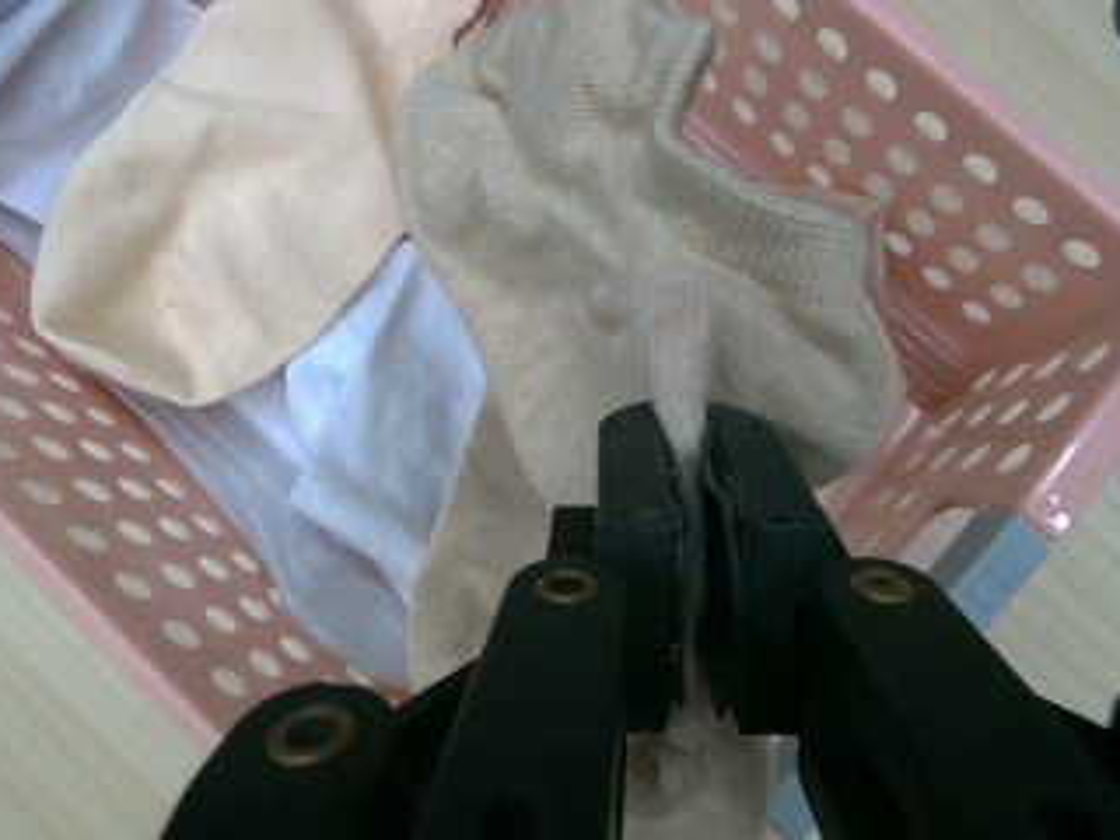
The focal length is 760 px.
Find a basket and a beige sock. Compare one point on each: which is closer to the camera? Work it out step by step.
Basket: at (1048, 316), depth ≈ 19.7 cm
Beige sock: at (222, 229), depth ≈ 22.1 cm
Depths: 19.7 < 22.1
Answer: basket
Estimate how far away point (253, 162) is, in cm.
22.3
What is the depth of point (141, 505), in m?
0.195
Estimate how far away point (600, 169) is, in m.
0.121
